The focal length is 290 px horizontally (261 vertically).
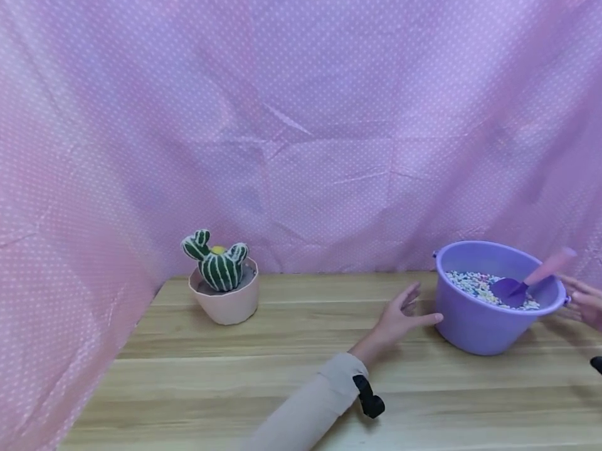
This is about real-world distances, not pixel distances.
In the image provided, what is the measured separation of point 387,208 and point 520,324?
13.04 inches

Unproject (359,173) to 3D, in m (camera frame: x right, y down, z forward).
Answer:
(0.122, -0.123, 0.602)

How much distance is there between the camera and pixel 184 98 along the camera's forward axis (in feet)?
1.697

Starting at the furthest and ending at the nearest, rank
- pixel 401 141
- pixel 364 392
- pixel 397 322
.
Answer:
pixel 401 141 → pixel 397 322 → pixel 364 392

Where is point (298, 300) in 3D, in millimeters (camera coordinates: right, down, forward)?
(-4, 197, 687)

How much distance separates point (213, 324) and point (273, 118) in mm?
484

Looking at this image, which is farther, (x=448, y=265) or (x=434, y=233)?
(x=434, y=233)

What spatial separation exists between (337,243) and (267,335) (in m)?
0.271

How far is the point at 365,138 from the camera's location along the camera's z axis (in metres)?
0.558

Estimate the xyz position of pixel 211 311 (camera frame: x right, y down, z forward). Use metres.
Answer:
(-0.181, 0.195, 0.615)

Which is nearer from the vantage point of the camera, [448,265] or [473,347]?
[473,347]

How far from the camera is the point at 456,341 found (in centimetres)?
53.4

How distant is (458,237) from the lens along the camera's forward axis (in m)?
0.676

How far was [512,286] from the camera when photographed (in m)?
0.524

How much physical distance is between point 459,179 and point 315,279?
435 mm

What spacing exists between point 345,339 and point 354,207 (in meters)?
0.309

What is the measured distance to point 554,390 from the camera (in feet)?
1.495

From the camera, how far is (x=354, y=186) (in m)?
0.619

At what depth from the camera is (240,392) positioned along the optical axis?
51.7 centimetres

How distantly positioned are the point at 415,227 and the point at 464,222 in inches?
4.81

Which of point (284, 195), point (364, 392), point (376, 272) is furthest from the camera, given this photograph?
point (376, 272)

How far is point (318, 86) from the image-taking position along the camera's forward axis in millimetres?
498

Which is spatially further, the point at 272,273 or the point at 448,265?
the point at 272,273
